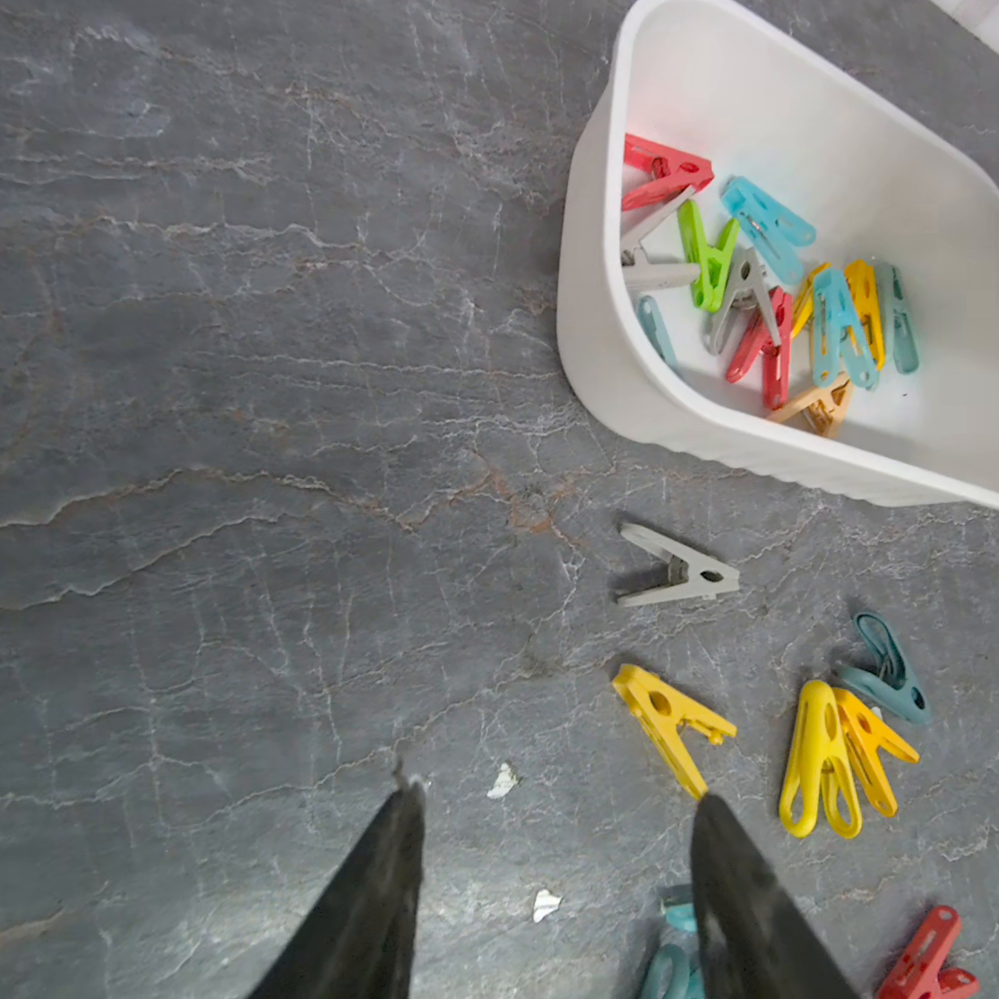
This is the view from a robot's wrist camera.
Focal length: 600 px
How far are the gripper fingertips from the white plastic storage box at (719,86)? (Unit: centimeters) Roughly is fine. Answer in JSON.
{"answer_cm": 27}
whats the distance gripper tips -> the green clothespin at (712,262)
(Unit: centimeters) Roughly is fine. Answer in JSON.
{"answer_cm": 24}
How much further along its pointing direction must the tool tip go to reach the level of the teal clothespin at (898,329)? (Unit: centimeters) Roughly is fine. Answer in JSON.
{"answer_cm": 27}
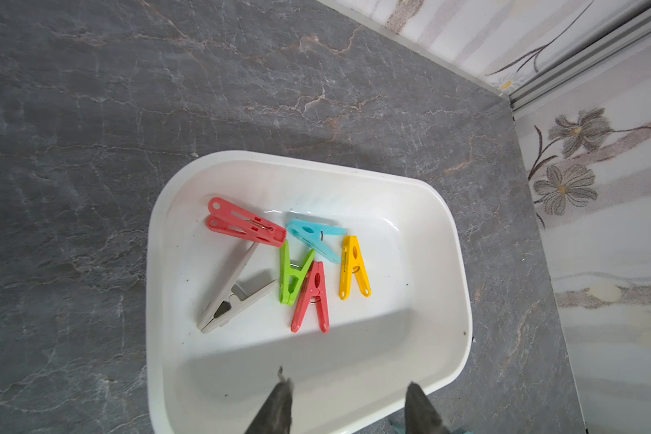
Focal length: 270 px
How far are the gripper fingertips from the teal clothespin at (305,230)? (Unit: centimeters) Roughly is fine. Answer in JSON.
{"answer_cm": 15}
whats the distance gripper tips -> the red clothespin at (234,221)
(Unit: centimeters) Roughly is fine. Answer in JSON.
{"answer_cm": 13}
